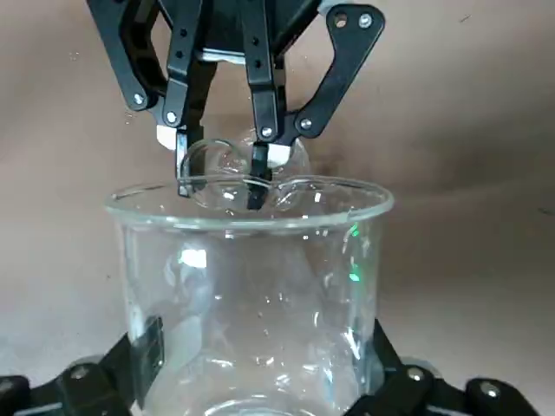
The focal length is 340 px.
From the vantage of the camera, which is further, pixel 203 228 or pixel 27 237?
pixel 27 237

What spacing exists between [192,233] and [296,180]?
9.9 cm

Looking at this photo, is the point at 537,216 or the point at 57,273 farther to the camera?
the point at 57,273

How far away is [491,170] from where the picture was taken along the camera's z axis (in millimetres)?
330

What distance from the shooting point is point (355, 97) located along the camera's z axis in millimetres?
334

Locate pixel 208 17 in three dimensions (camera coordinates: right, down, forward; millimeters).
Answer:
(-31, -85, 146)

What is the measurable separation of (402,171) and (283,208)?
0.508 feet

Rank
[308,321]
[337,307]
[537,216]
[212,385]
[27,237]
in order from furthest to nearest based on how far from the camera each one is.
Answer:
[27,237], [537,216], [337,307], [308,321], [212,385]

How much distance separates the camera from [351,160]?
1.109 feet

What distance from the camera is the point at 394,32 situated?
1.074ft

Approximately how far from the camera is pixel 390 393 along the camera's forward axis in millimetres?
86

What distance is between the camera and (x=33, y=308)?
0.371 m

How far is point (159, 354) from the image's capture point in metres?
0.144

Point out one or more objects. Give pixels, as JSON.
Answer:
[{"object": "beaker", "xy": [252, 287]}]

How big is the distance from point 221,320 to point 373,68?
0.905 ft

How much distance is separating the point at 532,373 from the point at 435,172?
22.7cm

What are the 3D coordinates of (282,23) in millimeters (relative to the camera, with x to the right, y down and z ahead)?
(1, -80, 141)

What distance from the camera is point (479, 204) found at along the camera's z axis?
13.09 inches
